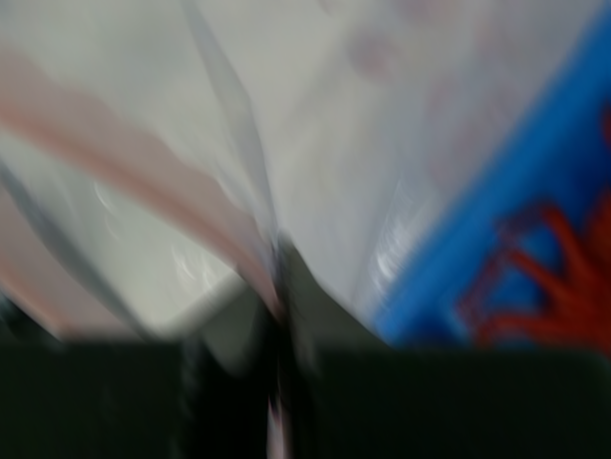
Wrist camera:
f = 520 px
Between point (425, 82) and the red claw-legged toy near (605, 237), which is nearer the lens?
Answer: The red claw-legged toy near (605, 237).
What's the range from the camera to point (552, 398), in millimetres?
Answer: 31 millimeters.
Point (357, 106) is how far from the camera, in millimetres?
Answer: 340 millimeters.
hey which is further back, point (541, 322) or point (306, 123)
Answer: Point (306, 123).
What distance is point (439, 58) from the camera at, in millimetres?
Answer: 321 millimeters.
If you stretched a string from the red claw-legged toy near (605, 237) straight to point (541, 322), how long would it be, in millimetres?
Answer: 58 millimeters.
